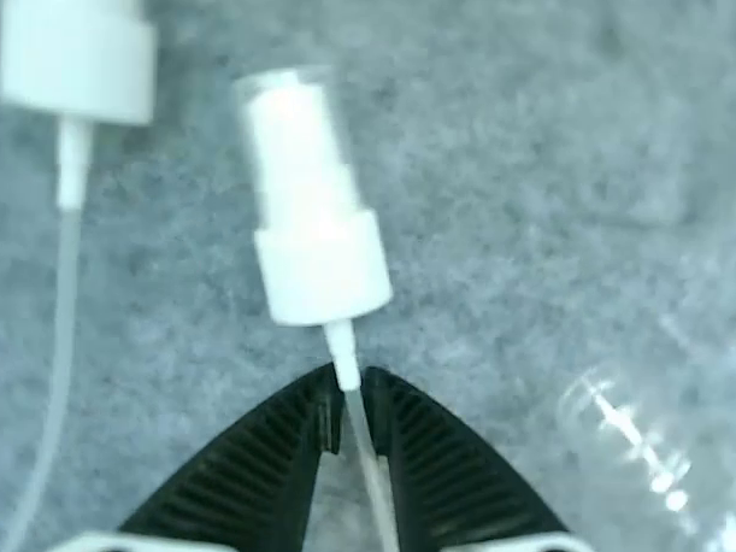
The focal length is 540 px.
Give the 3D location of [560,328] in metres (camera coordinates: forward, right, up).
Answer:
(0.112, 0.040, -0.011)

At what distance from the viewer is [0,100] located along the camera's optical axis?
0.107 metres

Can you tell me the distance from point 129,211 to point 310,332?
0.044 meters

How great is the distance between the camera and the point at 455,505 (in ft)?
0.278

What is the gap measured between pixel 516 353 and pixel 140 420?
0.086m

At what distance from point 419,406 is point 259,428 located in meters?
0.030

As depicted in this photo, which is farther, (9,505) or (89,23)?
(9,505)

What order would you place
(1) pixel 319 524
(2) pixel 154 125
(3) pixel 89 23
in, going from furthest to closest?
(1) pixel 319 524 → (2) pixel 154 125 → (3) pixel 89 23

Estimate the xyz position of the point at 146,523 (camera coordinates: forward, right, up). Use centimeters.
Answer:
(7.8, -3.2, -3.5)

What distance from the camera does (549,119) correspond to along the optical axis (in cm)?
9.9

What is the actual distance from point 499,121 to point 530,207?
0.018 m

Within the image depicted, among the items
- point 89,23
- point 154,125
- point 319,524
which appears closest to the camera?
point 89,23

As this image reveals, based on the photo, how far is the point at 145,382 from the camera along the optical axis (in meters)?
0.123

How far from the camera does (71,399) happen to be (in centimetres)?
12.6

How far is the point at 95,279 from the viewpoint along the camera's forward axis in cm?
11.6

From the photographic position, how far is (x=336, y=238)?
3.70 inches

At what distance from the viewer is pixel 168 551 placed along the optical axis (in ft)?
0.238

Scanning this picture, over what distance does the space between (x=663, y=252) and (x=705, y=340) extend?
0.072 feet

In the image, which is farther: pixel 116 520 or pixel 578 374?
pixel 116 520

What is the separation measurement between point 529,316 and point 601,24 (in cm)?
5.5

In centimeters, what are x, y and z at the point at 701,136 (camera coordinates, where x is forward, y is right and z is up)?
(9.8, 6.1, 2.5)

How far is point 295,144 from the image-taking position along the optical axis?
92 millimetres

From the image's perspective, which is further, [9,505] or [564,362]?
[9,505]
